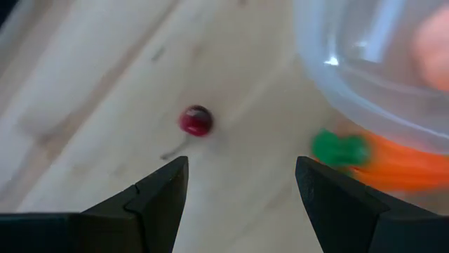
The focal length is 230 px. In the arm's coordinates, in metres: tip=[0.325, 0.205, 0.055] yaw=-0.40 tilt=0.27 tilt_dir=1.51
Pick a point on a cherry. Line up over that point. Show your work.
Cherry: pixel (195, 122)
Where the gripper would land: (247, 143)
Gap right in the image ≈ -0.037 m
Gap up in the image ≈ 0.018 m
Image right, in the arm's axes = (cos(yaw), sin(yaw)) = (cos(-0.40), sin(-0.40)) = (0.921, -0.389)
Image up, in the arm's axes = (-sin(yaw), cos(yaw)) = (0.389, 0.921)
Move = gap right * image right + gap up * image up = -0.037 * (0.921, -0.389) + 0.018 * (0.389, 0.921) = (-0.027, 0.031) m
Target = tip + move = (0.325, 0.205) + (-0.027, 0.031) = (0.298, 0.236) m
Distance to move = sqrt((-0.027)^2 + 0.031^2) = 0.041 m
Already lined up (within 0.02 m)? 0.041 >= 0.02, so no
